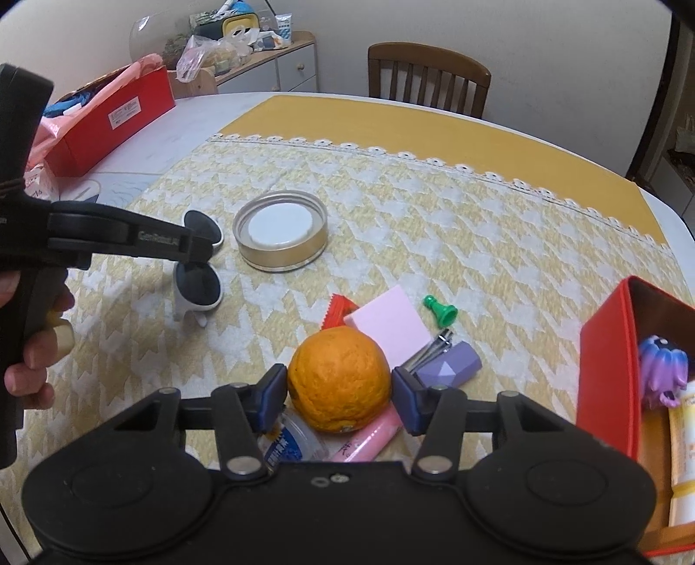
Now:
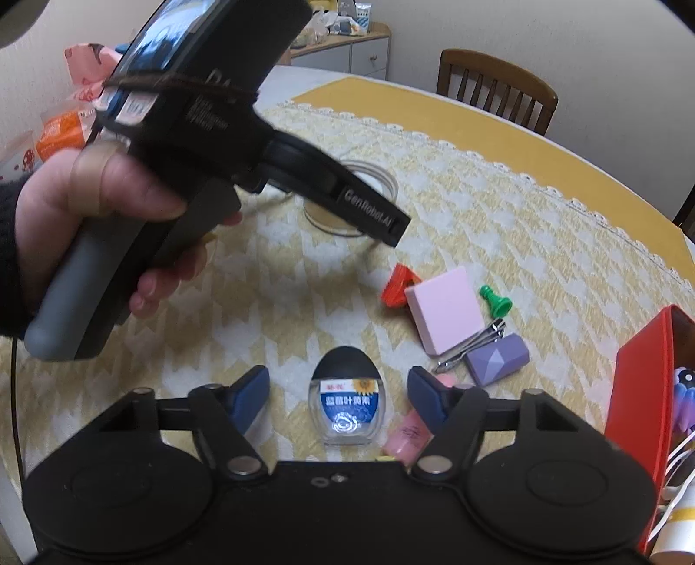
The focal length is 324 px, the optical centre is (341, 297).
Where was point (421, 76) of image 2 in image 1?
[351, 77]
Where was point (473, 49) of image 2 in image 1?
[399, 40]
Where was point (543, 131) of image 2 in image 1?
[480, 112]
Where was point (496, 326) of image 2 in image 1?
[444, 337]
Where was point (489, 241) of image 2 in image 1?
[429, 247]
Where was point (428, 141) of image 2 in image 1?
[357, 151]
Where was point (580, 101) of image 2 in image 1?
[515, 72]
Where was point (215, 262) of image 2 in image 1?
[165, 322]
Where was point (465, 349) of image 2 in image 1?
[415, 366]
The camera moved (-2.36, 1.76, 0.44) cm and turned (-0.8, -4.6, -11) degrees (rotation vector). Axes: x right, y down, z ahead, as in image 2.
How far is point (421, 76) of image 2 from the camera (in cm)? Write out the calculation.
Match in image 1: (351, 77)
Lens distortion: too large to triangulate
Depth by eye ≈ 97.1 cm
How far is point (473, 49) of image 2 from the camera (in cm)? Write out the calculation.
Match in image 1: (399, 40)
Lens distortion: too large to triangulate
Depth by eye ≈ 79.5 cm
